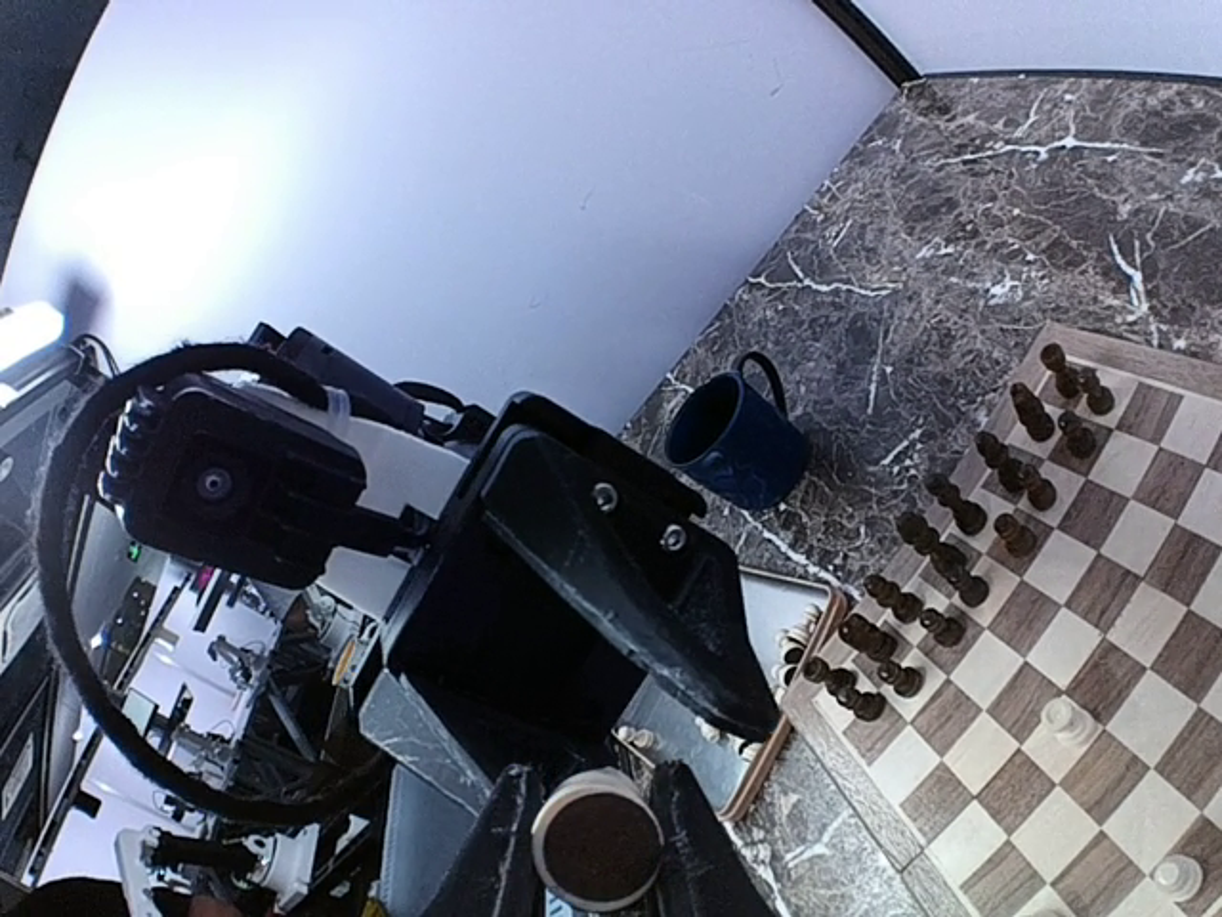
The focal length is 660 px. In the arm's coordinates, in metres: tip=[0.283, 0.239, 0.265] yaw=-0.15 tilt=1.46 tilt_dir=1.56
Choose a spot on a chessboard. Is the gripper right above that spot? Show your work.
Chessboard: at (1033, 822)
Going straight down, the gripper lands at: (1048, 887)
Error right in the image ≈ 0.003 m
Error up in the image ≈ 0.030 m
Image right, in the arm's axes = (cos(yaw), sin(yaw)) = (cos(-0.15), sin(-0.15)) = (0.989, -0.149)
Image up, in the arm's axes = (-sin(yaw), cos(yaw)) = (0.149, 0.989)
Move = error right × image right + error up × image up = 0.003 × (0.989, -0.149) + 0.030 × (0.149, 0.989) = (0.007, 0.029) m
Goal = tip + move = (0.283, 0.239) + (0.007, 0.029) = (0.290, 0.268) m
Length of the move = √(0.007² + 0.029²) = 0.030 m
Lined up (within 0.02 m)? 0.030 ≥ 0.02, so no
